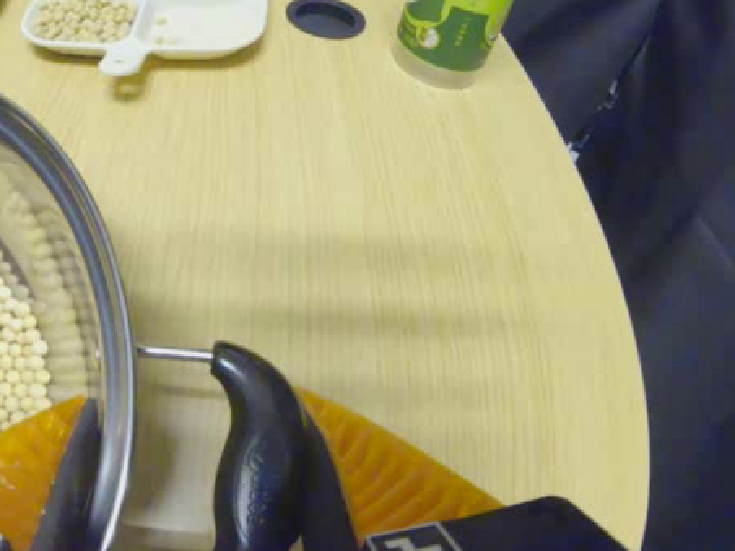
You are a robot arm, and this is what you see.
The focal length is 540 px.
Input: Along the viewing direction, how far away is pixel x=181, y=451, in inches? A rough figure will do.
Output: 7
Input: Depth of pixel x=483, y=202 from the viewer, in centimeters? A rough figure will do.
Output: 27
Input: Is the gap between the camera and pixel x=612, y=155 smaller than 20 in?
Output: no
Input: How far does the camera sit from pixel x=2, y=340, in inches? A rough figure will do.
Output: 6
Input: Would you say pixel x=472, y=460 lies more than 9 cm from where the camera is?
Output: yes
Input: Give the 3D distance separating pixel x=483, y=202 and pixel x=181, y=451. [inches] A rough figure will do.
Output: 8
